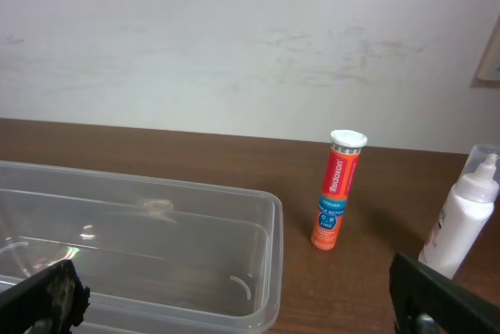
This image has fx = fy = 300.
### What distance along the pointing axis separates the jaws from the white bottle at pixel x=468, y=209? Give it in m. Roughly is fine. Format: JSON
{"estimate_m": 0.15}

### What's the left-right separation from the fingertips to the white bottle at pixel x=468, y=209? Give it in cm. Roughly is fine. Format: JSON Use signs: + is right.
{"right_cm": 21}

